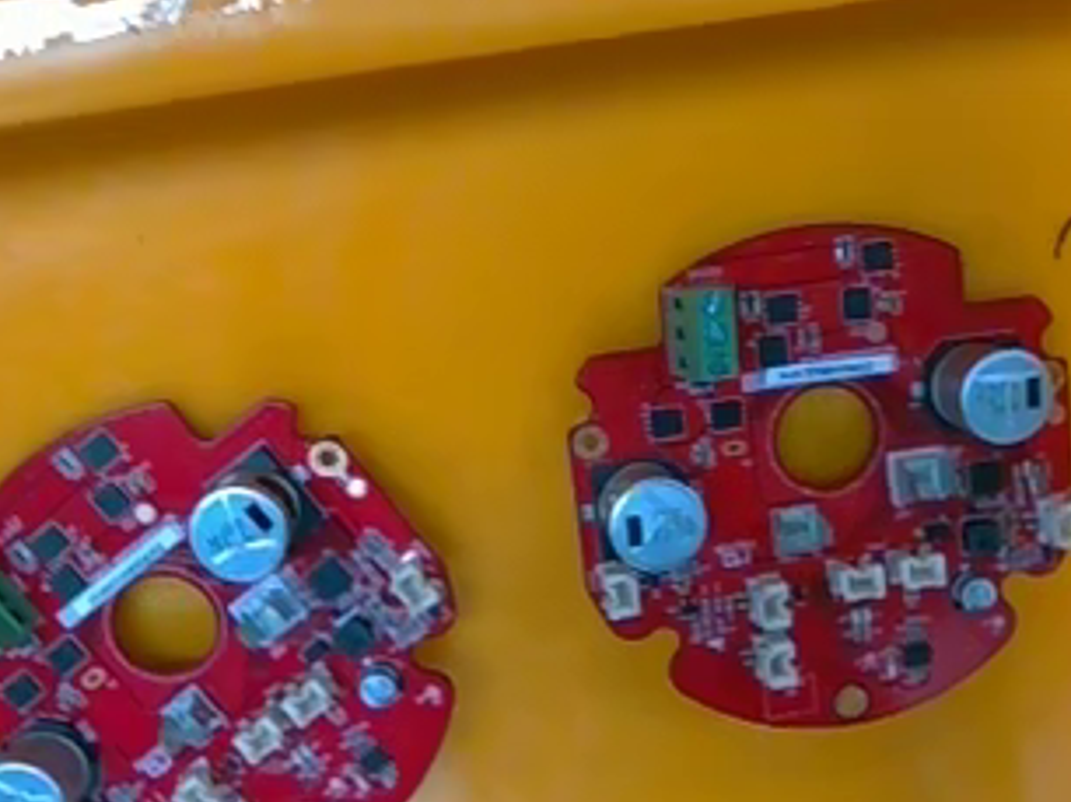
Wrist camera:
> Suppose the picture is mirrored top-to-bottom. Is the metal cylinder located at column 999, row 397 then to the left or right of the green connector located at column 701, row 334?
Right
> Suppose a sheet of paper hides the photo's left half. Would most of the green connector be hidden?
No
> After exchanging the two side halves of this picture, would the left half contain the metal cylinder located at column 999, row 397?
Yes
